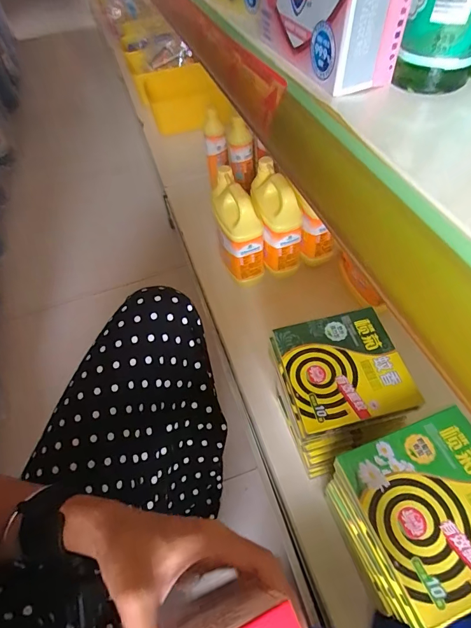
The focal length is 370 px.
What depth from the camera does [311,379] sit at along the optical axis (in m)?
0.438

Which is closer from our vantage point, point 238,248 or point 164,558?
point 164,558

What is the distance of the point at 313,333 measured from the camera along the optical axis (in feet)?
1.554

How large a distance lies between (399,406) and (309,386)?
10.0cm

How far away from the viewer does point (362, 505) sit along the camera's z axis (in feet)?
1.108

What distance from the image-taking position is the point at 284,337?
47.1 centimetres

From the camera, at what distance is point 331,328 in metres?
0.472

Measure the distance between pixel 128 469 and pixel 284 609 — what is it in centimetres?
26.8

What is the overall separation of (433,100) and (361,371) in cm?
30.4

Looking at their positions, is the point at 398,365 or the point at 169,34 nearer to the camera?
the point at 398,365

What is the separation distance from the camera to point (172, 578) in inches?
8.99

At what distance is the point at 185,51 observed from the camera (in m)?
1.262

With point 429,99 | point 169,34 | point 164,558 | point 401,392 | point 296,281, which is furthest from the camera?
point 169,34

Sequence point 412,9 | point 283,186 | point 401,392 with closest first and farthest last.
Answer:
point 412,9 → point 401,392 → point 283,186

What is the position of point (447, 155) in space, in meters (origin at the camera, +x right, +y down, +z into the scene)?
(0.130, -0.097, 0.225)

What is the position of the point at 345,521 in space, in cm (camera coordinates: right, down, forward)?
(12.5, 23.6, 41.9)

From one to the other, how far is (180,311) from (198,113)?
111.3cm

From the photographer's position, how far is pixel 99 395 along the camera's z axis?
0.415m

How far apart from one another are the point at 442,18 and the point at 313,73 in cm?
6.3

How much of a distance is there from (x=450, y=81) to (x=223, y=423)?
1.312ft

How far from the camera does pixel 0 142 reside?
137.4cm

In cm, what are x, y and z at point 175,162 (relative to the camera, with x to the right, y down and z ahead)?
(-21.3, -54.4, 132.3)

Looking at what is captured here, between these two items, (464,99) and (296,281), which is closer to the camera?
(464,99)
